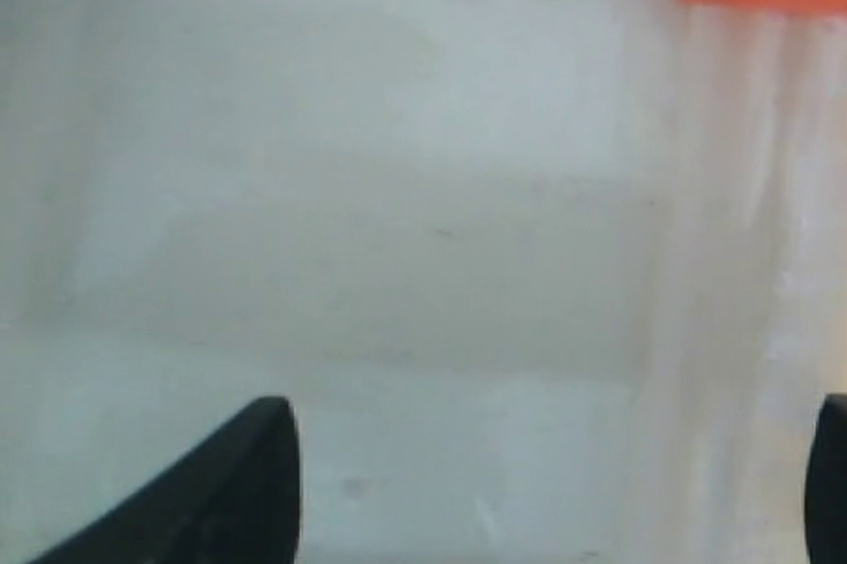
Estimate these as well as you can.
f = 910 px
1. side-to-side offset of the orange-capped tube at (770, 278) from fingertips
In millimeters, please. Answer in JSON. Count right as positive.
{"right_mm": 35}
2. Compute the up-down displacement of the orange-capped tube at (770, 278) from the gripper's pointing axis in the gripper's frame. In millimeters, please. Answer in JSON. Use signs: + is down.
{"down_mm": -12}
3. Robot, how far forward along the gripper's axis is the orange-capped tube at (770, 278) from your fingertips? In millimeters, please. Answer in JSON.
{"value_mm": 33}
